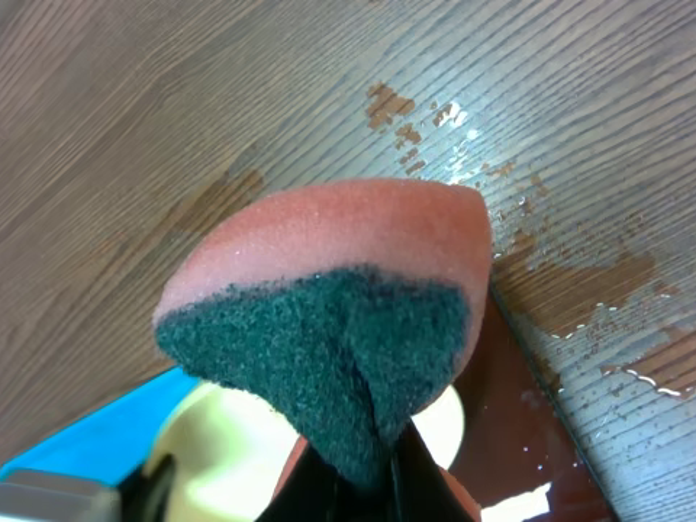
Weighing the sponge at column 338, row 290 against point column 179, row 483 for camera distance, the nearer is the sponge at column 338, row 290.
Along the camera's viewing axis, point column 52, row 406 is 20.5in out.
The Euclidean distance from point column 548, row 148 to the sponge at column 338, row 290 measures 12.5in.
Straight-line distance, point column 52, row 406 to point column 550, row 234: 21.1in.
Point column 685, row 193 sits 12.3in from the camera.
